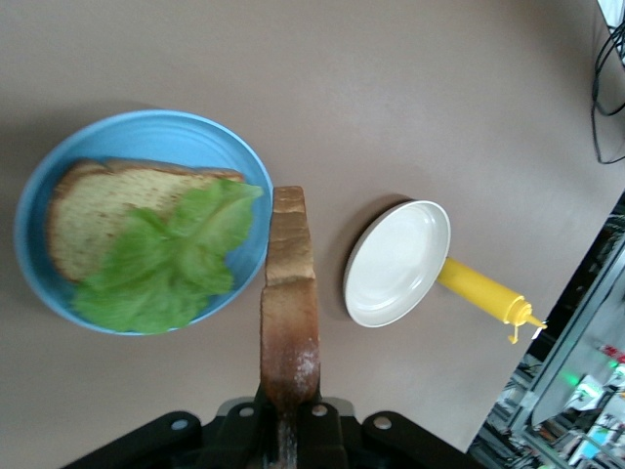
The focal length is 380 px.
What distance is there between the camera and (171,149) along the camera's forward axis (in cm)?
30.3

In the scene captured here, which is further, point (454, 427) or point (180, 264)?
point (454, 427)

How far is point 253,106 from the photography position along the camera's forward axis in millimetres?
337

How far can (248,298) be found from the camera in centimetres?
42.8

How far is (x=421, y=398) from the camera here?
85.8 centimetres

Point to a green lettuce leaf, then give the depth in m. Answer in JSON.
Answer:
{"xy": [171, 264], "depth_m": 0.324}

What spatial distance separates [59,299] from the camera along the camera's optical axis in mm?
290

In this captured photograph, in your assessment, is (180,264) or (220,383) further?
(220,383)

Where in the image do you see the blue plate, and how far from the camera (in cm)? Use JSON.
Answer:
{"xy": [145, 128], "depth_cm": 28.2}

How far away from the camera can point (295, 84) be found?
35.1cm

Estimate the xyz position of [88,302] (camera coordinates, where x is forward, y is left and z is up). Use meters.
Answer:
(0.293, 0.177, -0.050)

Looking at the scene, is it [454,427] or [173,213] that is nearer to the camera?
[173,213]

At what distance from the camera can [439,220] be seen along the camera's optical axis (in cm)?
54.8

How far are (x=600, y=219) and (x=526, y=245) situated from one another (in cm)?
42.9

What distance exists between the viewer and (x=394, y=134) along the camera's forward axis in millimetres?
452

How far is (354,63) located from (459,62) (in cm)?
16.9

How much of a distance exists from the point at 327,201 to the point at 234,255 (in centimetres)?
12.7

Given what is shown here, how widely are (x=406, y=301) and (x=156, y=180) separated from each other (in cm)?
43.3

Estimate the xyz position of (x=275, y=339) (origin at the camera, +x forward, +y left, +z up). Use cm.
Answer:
(11.8, 1.2, -3.1)
